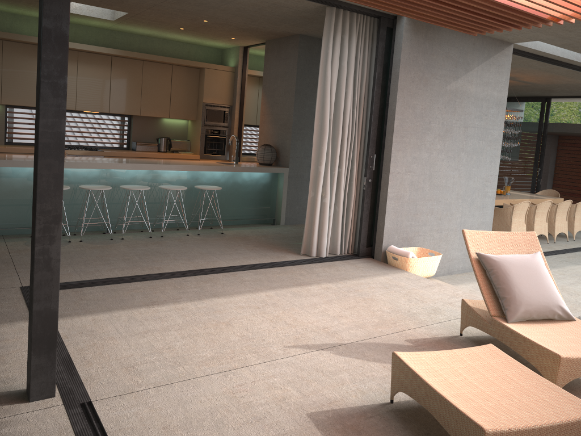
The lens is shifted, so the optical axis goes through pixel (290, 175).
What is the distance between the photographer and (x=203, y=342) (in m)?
3.46

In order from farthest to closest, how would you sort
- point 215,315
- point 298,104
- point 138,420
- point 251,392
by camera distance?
point 298,104 → point 215,315 → point 251,392 → point 138,420

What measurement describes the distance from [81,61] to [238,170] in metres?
3.23

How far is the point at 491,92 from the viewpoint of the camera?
6.93 metres

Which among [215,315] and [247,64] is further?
[247,64]

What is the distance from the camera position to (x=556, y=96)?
43.9ft

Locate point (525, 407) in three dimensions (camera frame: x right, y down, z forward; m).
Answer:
(1.13, 1.11, 2.40)

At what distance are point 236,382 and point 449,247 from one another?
15.1 ft

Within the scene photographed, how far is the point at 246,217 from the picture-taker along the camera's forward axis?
7.68 m

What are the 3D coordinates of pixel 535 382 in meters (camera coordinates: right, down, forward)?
(1.30, 1.10, 2.65)

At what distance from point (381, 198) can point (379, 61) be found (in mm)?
1646

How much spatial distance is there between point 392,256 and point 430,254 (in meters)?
0.88

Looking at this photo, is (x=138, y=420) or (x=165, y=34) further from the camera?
(x=165, y=34)

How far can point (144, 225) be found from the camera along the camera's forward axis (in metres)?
6.80

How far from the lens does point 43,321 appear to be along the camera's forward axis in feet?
8.36

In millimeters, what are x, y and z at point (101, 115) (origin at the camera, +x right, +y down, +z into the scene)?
(-3339, -1065, 8847)

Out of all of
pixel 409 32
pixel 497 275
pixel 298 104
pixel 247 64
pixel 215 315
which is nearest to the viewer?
pixel 497 275

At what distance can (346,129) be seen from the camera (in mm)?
6010

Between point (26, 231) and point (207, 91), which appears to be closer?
point (26, 231)

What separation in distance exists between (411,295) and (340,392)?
7.01 ft

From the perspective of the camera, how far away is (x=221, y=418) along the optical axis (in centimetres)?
259

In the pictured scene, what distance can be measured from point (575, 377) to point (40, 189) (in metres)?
3.23

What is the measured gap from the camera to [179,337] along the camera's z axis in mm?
3515
